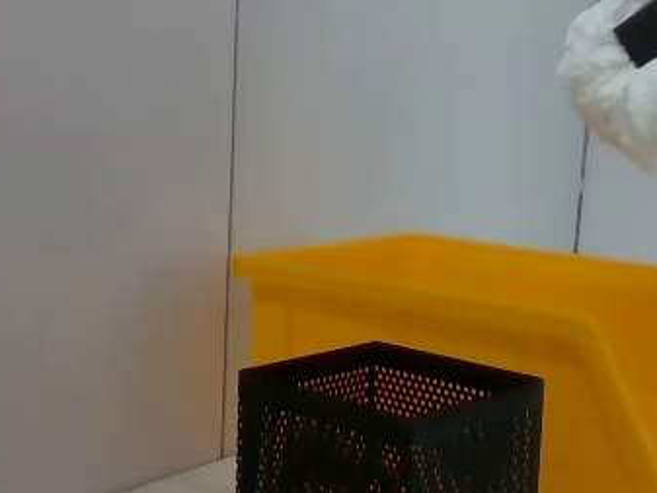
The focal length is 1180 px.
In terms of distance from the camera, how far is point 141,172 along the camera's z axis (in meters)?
0.55

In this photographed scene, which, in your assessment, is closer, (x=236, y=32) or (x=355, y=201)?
(x=236, y=32)

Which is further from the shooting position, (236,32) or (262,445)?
(236,32)

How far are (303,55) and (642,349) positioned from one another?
0.753 ft

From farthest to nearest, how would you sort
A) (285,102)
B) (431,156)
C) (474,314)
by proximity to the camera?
(431,156), (285,102), (474,314)

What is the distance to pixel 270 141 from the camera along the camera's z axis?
0.62 meters

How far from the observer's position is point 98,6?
51.6 cm

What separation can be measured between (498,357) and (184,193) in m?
0.19

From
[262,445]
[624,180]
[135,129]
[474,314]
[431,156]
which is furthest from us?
[624,180]

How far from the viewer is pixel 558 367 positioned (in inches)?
17.50

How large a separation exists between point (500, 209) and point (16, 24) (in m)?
0.43

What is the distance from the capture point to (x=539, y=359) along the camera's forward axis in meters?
0.45

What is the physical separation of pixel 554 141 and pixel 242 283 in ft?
1.14

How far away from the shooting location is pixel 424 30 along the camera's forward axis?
0.72 m

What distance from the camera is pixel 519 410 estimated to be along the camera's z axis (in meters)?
0.37

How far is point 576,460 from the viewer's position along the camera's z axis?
1.462 feet

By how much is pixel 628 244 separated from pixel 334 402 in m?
0.60

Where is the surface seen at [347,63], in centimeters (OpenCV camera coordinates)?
(1.1, -10.2, 66.5)

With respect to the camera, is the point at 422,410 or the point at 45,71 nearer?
the point at 422,410

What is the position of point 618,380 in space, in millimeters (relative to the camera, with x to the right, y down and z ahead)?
(103, 48, 430)

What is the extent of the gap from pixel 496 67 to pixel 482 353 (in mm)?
370

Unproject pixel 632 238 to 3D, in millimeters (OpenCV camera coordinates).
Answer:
(223, -5, 899)

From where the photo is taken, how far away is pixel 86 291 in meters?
0.53
